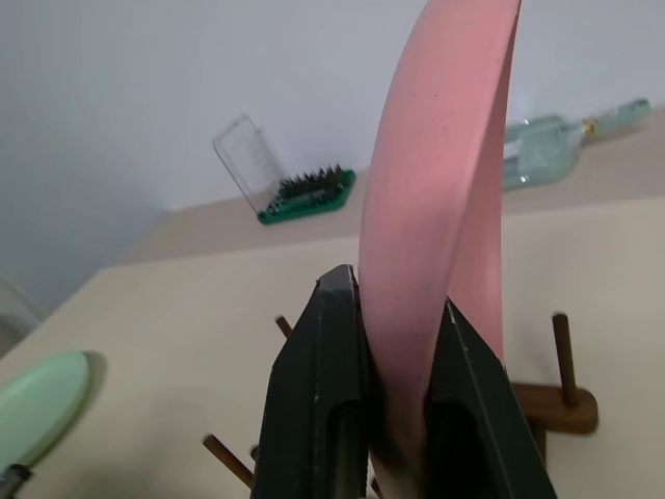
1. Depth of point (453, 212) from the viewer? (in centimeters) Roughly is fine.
about 6 cm
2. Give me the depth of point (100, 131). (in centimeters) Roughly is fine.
about 86 cm
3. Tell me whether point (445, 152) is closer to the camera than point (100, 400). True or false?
true
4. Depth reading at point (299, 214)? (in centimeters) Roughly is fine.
about 68 cm
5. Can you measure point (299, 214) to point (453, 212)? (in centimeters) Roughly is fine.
about 63 cm
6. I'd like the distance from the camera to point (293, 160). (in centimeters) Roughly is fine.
about 77 cm
